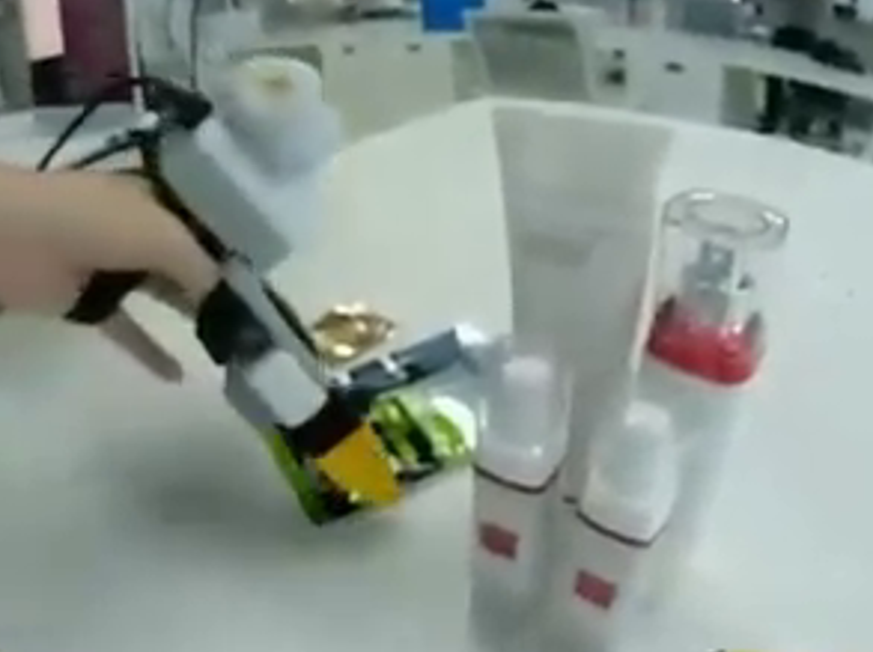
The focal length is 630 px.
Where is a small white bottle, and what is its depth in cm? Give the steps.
Position in the image: (525, 403)
Opposite edges: (474, 474), (551, 487)
Apparent size = sqrt((551 - 474)^2 + (487 - 474)^2) = 78 px
Actual size ≈ 2.6 cm
Depth = focal length * actual size / apparent size = 630 * 2.6 / 78 = 21.0 cm
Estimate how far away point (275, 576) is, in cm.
28.7
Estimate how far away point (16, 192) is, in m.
0.21
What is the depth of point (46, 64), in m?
0.73
